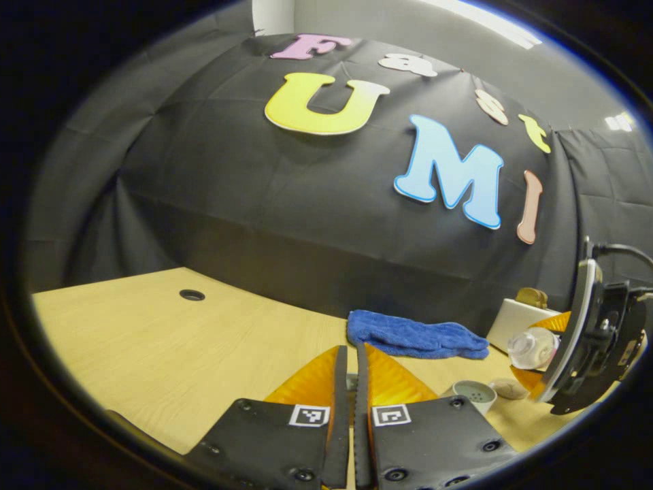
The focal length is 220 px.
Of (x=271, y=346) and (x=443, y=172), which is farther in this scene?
(x=443, y=172)

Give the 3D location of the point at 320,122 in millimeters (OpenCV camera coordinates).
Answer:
(-27, -377, 507)

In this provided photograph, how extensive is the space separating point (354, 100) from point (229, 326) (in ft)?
2.393

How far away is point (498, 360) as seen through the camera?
0.340 meters

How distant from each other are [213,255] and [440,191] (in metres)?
0.648

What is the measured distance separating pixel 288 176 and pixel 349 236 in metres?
0.228

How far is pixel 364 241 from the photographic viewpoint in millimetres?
525

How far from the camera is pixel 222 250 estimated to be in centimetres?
52.1

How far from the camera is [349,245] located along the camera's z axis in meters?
0.523

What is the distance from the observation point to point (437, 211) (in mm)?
529

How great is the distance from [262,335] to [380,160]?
1.760 ft

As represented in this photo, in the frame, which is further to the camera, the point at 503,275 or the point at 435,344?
the point at 503,275

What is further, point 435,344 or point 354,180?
point 354,180

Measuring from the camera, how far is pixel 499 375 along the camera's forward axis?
0.853 feet

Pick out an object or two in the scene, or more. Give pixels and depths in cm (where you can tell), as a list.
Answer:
- white box [515,317]: 39.8 cm
- cork coaster [509,390]
- blue cloth [418,336]: 40.4 cm
- bottle [530,347]
- teapot [475,394]

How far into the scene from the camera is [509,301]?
0.452 metres

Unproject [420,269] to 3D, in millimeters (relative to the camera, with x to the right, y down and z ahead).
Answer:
(244, 74, 527)

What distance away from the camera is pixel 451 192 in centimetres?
52.7
